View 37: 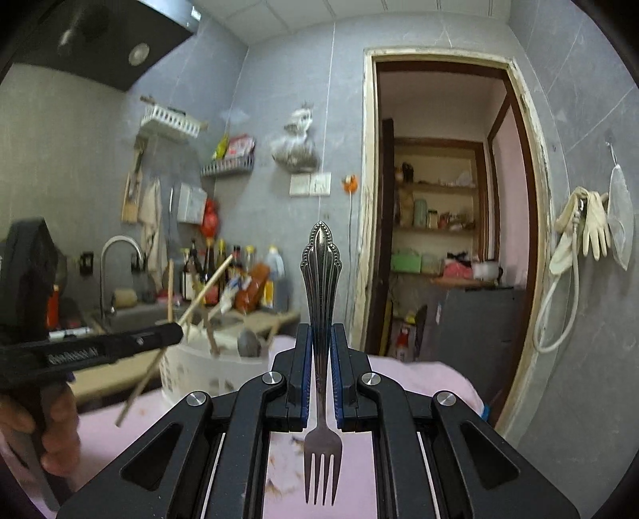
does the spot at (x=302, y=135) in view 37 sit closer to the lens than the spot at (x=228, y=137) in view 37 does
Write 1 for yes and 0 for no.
1
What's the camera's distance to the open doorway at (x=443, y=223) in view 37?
189.1 centimetres
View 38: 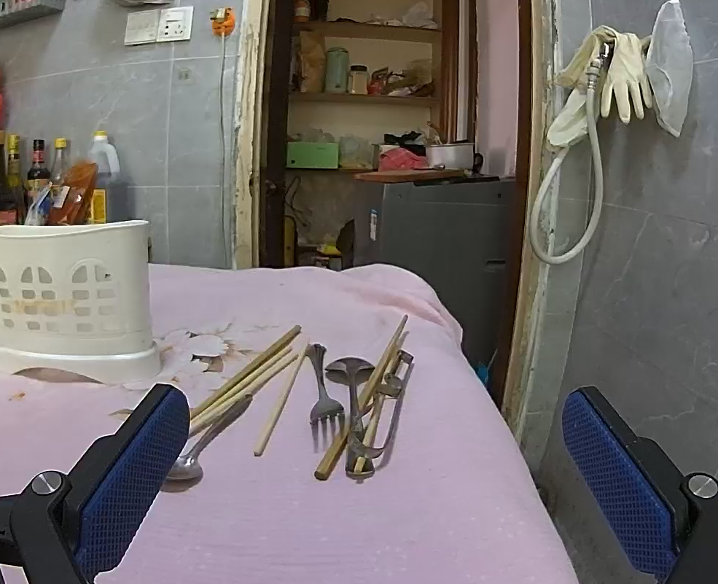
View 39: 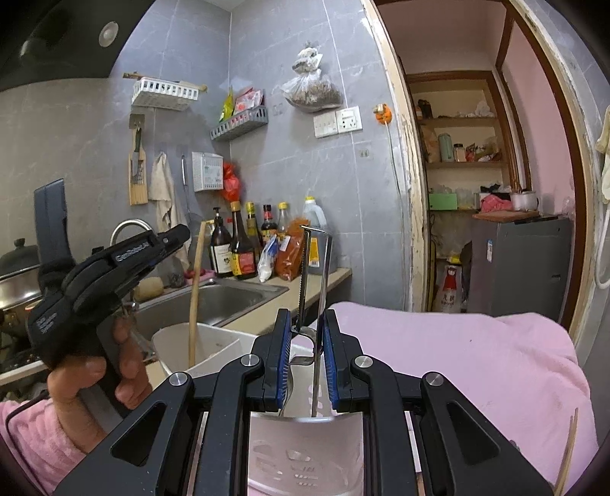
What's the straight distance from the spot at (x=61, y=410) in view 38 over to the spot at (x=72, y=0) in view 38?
107.9 centimetres
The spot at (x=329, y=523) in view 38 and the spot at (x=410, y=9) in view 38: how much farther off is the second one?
181.7 centimetres
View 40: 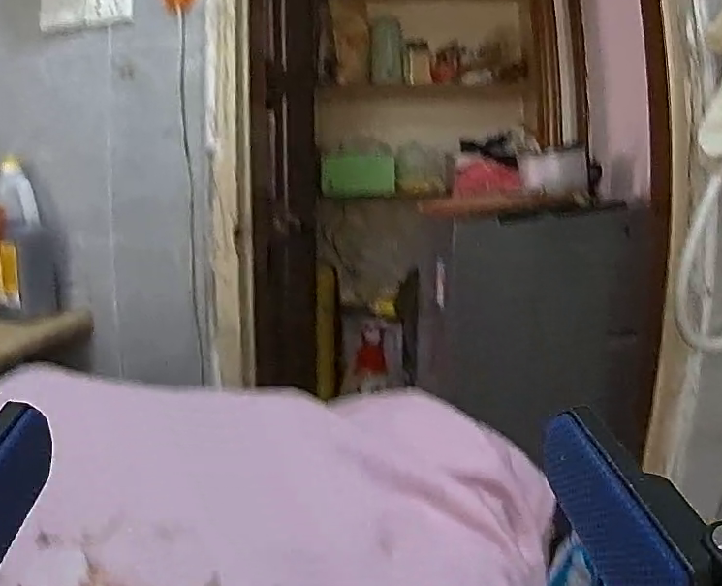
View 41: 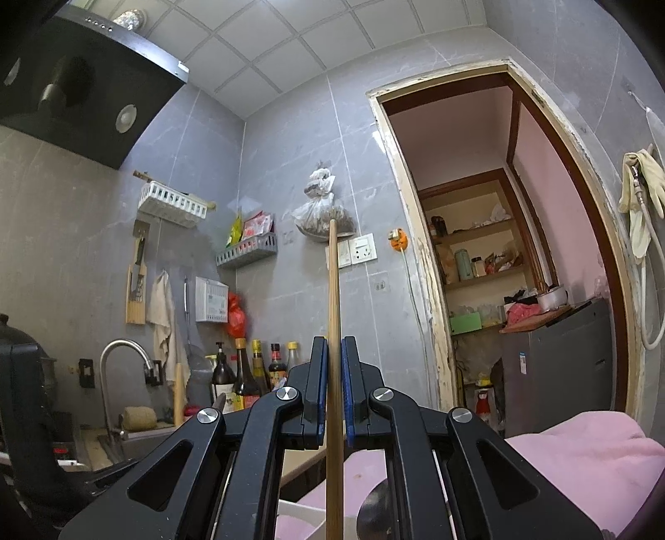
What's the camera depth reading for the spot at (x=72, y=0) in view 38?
77.9 centimetres
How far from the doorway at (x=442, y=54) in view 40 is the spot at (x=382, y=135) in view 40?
37.1 centimetres
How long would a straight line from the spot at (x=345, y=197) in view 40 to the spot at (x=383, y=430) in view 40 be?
162.9 centimetres
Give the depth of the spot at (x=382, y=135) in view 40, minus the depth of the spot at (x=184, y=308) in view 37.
126.7 centimetres
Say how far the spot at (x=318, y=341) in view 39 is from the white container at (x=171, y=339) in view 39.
15.2 centimetres
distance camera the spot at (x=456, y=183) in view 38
136.0 centimetres
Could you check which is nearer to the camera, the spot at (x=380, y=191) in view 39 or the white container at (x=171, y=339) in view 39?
the white container at (x=171, y=339) in view 39
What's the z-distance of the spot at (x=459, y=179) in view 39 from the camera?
154.5 centimetres
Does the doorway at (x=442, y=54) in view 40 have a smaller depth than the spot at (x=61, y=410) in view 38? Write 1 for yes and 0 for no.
0
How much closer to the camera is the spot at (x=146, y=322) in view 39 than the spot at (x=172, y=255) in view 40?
30.5 centimetres
